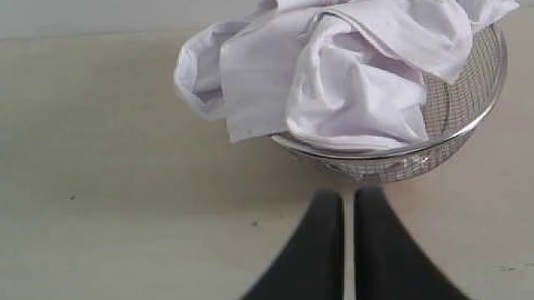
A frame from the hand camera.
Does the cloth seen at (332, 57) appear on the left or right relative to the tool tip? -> left
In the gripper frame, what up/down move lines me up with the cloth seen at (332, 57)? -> Down by 42 millimetres
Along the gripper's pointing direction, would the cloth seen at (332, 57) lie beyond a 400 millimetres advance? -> No
